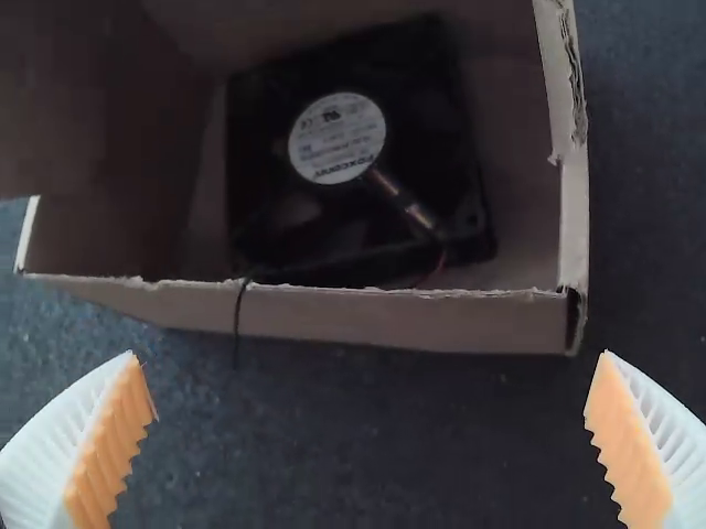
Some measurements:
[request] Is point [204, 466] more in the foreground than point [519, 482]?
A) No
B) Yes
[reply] A
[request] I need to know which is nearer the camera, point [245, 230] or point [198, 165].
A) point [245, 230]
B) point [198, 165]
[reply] A
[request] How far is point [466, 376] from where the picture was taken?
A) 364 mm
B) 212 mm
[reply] B
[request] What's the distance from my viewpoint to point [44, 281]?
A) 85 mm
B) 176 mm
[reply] B
